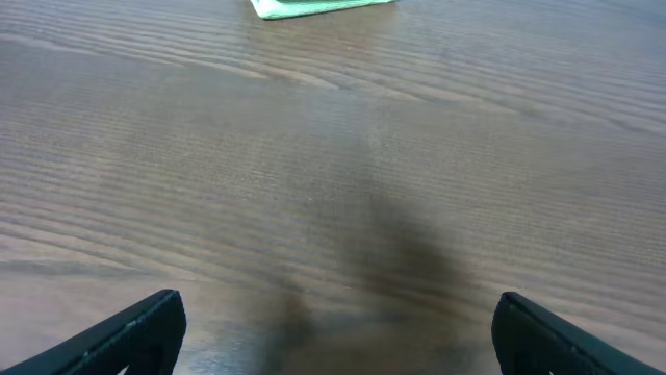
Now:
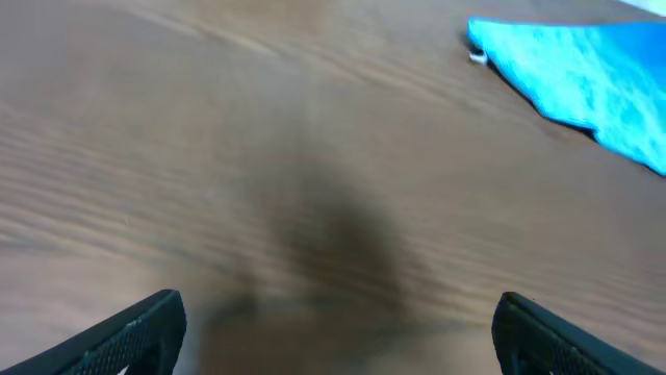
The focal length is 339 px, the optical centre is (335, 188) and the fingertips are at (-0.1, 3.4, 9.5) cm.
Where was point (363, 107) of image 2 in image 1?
[421, 126]
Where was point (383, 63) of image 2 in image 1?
[438, 80]
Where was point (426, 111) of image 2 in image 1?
[487, 123]
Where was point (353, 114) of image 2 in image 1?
[411, 133]
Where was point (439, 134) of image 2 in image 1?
[504, 144]
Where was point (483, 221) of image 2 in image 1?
[560, 229]
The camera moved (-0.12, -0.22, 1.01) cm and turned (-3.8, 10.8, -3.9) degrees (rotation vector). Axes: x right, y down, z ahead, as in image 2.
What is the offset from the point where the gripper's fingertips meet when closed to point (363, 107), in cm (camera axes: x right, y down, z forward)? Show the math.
Same point in image 1: (421, 126)
Lens distortion: small
Without the rotation = (421, 126) rotated by (3.8, -10.8, 3.9) degrees = (361, 108)
Disparity in x = 361 − 363 = -2 px, too small to triangulate
Estimated depth ≈ 27.1 cm
Right of the camera = (x − centre x) × depth ÷ focal length = (363 − 335) × 27.1 ÷ 339 = 2.2 cm
Down from the camera = (y − centre y) × depth ÷ focal length = (107 − 188) × 27.1 ÷ 339 = -6.5 cm
From the fingertips = (right, down, depth) − fingertips = (2.2, -6.5, 27.1) − (-0.1, 3.4, 9.5) = (2.3, -9.9, 17.6) cm
Would the fingertips close on that exact spot? no
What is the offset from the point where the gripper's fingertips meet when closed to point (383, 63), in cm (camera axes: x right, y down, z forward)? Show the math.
Same point in image 1: (438, 80)
Lens distortion: small
Without the rotation = (438, 80) rotated by (3.8, -10.8, 3.9) degrees = (380, 65)
Disparity in x = 380 − 383 = -3 px, too small to triangulate
Estimated depth ≈ 30.4 cm
Right of the camera = (x − centre x) × depth ÷ focal length = (383 − 335) × 30.4 ÷ 339 = 4.3 cm
Down from the camera = (y − centre y) × depth ÷ focal length = (63 − 188) × 30.4 ÷ 339 = -11.2 cm
From the fingertips = (right, down, depth) − fingertips = (4.3, -11.2, 30.4) − (-0.1, 3.4, 9.5) = (4.4, -14.6, 20.9) cm
Would the fingertips close on that exact spot? no
